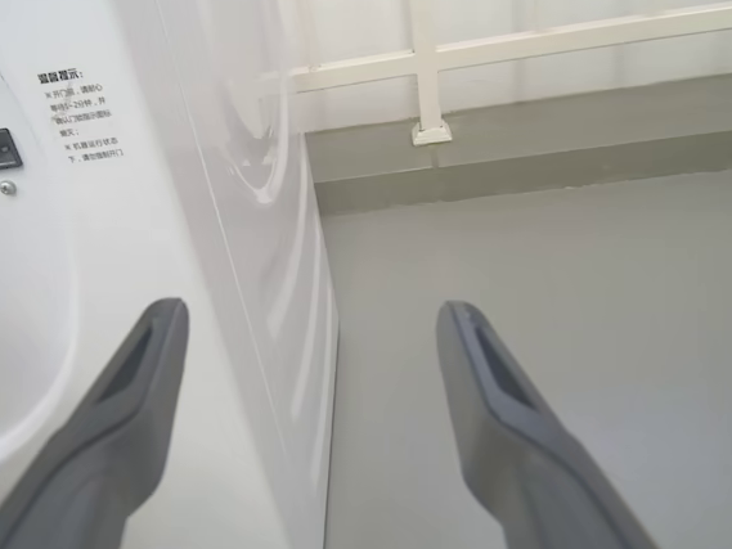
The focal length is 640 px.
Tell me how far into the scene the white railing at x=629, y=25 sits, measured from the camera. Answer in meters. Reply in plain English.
From where the picture was taken, the white railing at x=629, y=25 is about 1.176 m away.
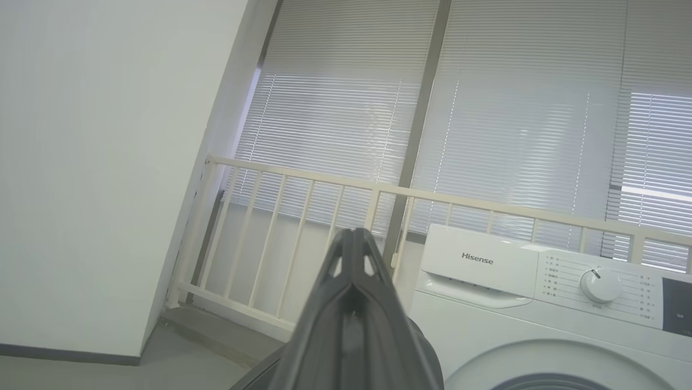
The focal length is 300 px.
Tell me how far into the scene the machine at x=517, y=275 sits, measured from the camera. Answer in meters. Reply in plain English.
From where the picture was taken, the machine at x=517, y=275 is about 0.491 m away.
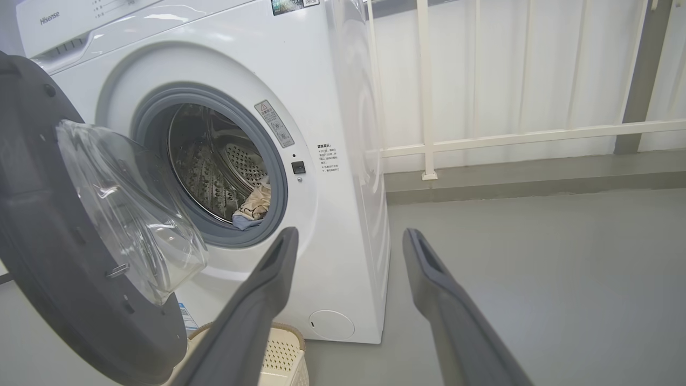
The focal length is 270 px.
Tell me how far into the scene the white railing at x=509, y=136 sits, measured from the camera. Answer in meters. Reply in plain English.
From where the picture was taken, the white railing at x=509, y=136 is about 1.223 m away.
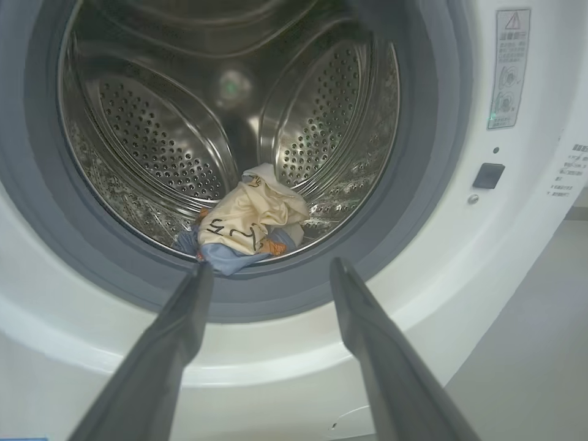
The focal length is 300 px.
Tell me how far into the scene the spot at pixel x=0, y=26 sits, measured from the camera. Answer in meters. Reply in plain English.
From where the picture was taken, the spot at pixel x=0, y=26 is about 0.144 m away.
